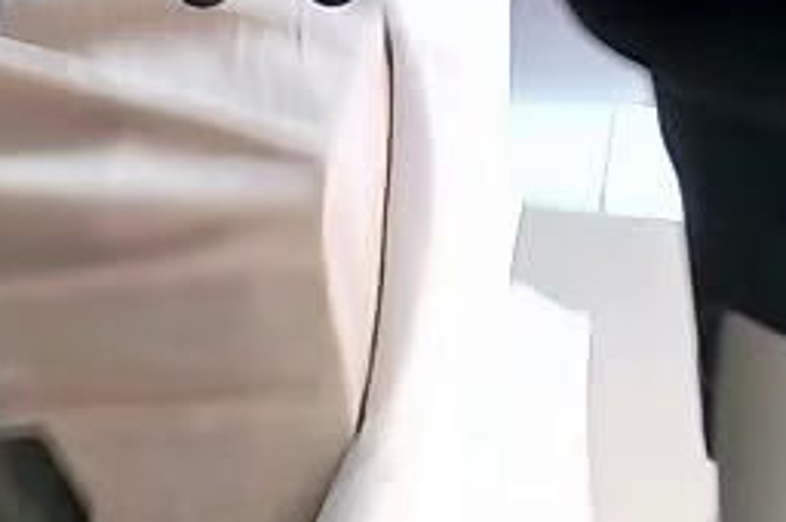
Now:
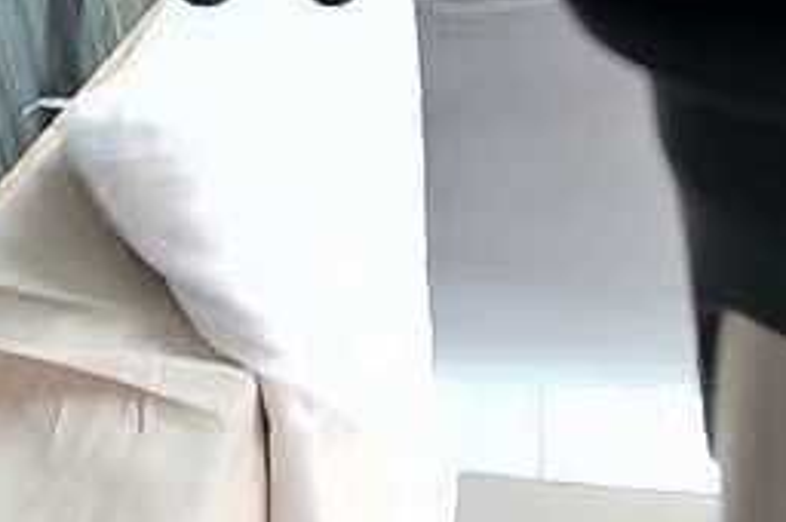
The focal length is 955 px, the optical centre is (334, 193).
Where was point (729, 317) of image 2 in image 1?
on the gripper
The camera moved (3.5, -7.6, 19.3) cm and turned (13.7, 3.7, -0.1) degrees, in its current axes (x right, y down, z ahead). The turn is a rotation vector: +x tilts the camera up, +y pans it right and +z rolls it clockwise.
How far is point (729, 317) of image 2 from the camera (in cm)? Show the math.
Match in image 1: it moves with the camera, so can't triangulate
Estimated depth ~ 8.2 cm
